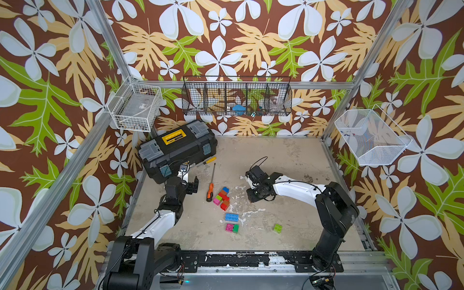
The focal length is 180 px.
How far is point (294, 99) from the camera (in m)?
1.042
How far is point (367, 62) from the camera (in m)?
0.852
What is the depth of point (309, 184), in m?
0.559
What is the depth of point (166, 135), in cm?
99.3
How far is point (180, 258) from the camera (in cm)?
69.2
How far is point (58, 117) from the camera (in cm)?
55.7
